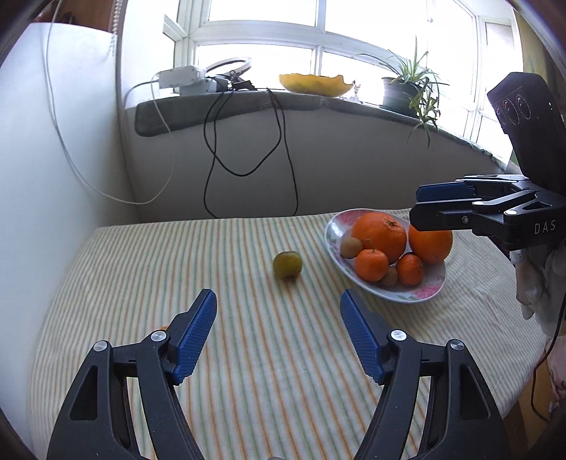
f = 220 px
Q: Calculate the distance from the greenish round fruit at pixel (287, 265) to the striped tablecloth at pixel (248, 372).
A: 118 millimetres
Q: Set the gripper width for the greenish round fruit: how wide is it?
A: 33 millimetres
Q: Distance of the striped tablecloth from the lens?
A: 157 millimetres
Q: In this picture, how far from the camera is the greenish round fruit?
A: 233 millimetres
